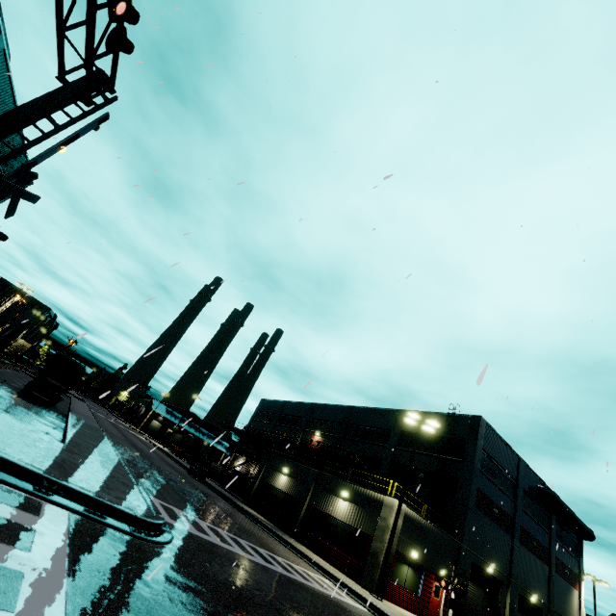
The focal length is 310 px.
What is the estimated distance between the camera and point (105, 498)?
7.17 m

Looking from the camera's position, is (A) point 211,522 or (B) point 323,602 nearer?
(B) point 323,602

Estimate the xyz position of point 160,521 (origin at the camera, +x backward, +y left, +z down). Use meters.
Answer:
(-7.71, 3.70, 5.33)

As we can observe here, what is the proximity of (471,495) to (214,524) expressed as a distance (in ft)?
68.0

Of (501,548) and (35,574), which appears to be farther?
(501,548)

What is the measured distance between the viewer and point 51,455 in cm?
818

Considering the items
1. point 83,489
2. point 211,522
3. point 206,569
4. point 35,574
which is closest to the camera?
point 35,574

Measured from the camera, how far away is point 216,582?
676cm

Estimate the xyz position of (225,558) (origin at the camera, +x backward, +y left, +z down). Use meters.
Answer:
(-9.02, 2.41, 7.34)

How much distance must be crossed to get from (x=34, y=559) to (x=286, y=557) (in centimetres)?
1435

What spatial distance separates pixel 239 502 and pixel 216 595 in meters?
24.8

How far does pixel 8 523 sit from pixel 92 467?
18.9ft

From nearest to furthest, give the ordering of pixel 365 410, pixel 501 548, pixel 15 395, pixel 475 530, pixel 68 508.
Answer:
pixel 68 508 < pixel 15 395 < pixel 475 530 < pixel 501 548 < pixel 365 410

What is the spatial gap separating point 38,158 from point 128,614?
9.20 metres

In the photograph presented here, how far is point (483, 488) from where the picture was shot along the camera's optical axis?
25.7 metres

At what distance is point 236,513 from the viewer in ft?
70.3

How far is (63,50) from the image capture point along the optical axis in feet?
26.1

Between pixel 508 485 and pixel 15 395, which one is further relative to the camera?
pixel 508 485

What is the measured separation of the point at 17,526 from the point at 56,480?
2.06 meters

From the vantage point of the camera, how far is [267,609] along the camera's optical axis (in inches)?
271

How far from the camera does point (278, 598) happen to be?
26.7ft

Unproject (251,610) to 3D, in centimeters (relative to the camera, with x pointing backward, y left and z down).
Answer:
(-635, 116, 624)

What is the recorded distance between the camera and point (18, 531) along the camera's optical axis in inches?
176
